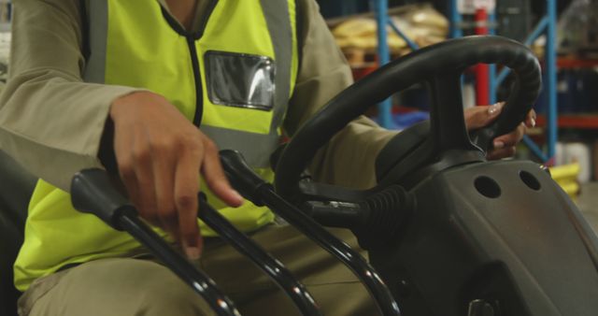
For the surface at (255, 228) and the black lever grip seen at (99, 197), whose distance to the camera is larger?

the surface at (255, 228)

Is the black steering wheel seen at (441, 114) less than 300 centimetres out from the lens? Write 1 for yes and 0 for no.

1

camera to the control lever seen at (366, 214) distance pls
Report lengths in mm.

1296 millimetres

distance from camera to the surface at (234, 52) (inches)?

66.6 inches

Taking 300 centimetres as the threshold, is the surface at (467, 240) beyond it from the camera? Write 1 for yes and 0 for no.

0

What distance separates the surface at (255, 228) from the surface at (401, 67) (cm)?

51.7 centimetres

